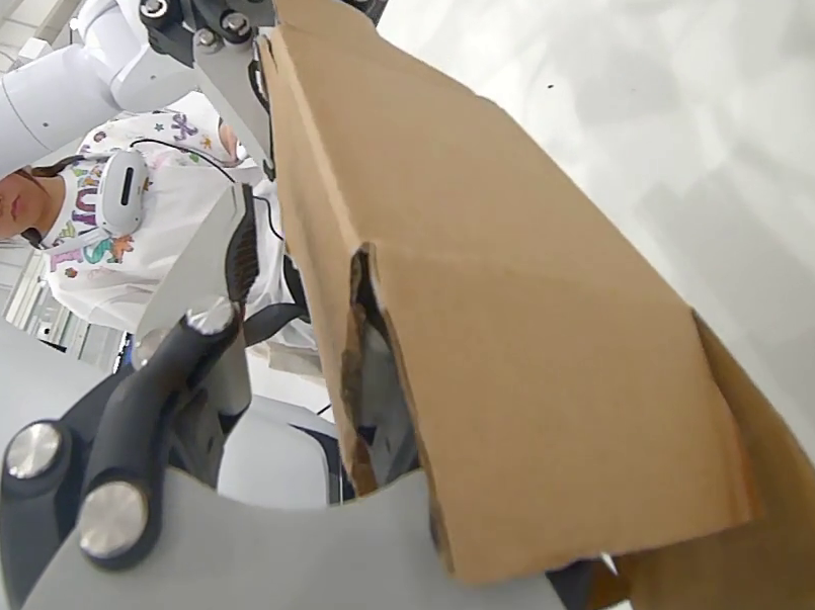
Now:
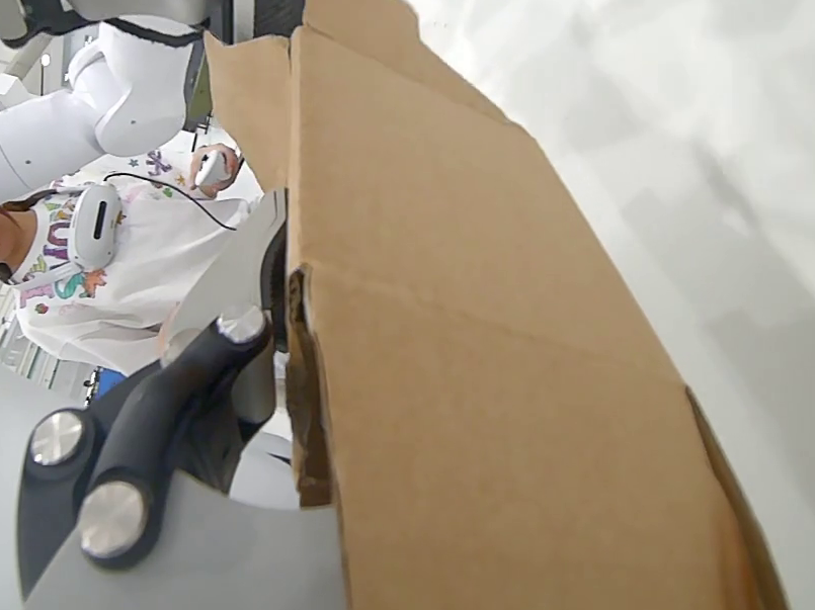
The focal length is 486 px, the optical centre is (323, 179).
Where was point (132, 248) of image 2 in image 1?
[158, 214]
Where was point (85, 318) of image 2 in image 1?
[113, 282]
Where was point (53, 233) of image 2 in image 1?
[81, 199]
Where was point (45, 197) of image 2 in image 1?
[72, 163]
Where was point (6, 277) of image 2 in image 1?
[36, 242]
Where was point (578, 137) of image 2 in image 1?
[645, 111]
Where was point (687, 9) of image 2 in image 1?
out of view
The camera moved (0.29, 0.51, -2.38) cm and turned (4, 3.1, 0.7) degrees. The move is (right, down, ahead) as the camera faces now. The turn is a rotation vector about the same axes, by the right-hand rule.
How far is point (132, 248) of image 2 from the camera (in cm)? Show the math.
In image 1: (158, 214)
Lens distortion: small
Corrected for the turn = (158, 214) rotated by (-4, -3.1, -0.7) degrees = (127, 252)
Shift in x = 127 − 132 = -5 px, too small to triangulate
Depth ≈ 88.8 cm
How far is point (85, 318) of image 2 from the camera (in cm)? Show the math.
In image 1: (113, 282)
Lens distortion: small
Corrected for the turn = (113, 282) rotated by (-4, -3.1, -0.7) degrees = (78, 324)
Shift in x = 78 − 85 = -7 px, too small to triangulate
Depth ≈ 84.9 cm
